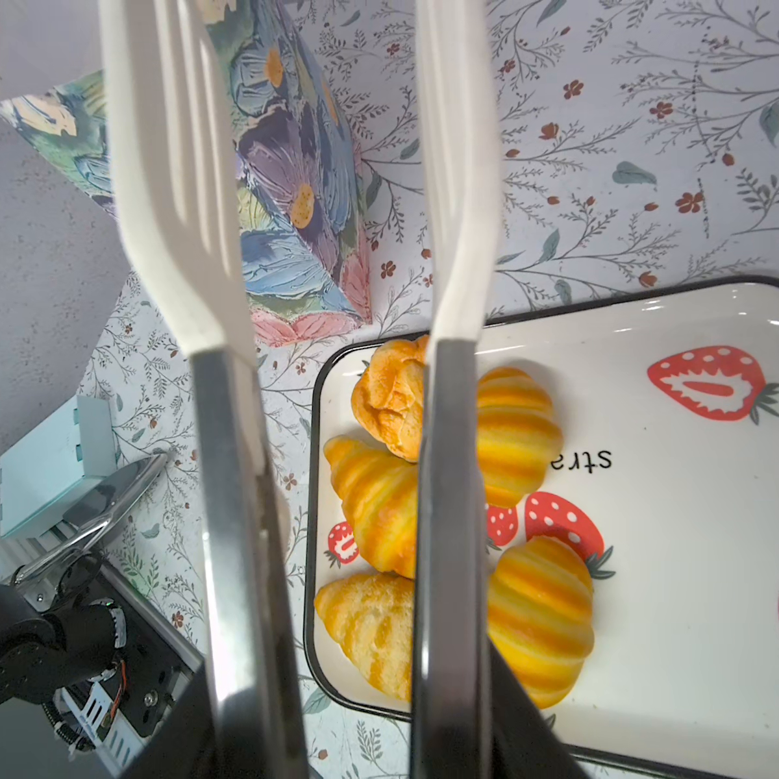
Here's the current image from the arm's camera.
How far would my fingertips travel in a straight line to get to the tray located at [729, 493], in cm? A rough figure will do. 28
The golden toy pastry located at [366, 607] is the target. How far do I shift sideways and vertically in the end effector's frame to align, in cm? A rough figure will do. right by 1, then down by 18
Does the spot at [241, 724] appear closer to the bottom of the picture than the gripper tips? yes
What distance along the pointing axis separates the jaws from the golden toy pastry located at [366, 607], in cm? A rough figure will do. 14
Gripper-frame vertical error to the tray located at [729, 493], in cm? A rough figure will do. down by 9
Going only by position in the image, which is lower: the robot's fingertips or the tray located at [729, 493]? the robot's fingertips
